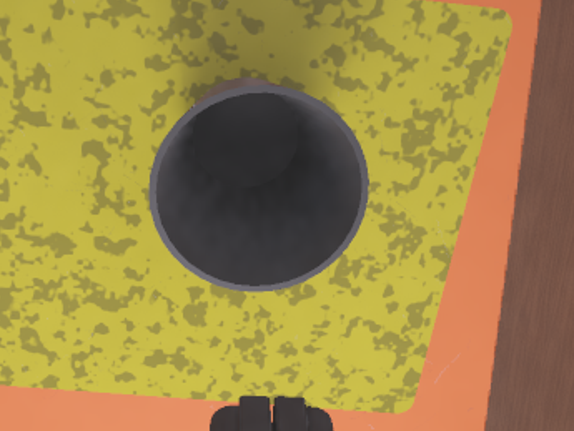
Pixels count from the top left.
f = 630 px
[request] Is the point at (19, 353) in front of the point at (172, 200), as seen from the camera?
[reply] No.
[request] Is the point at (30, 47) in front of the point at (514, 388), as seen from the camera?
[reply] Yes.
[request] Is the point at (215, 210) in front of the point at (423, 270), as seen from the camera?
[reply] Yes.
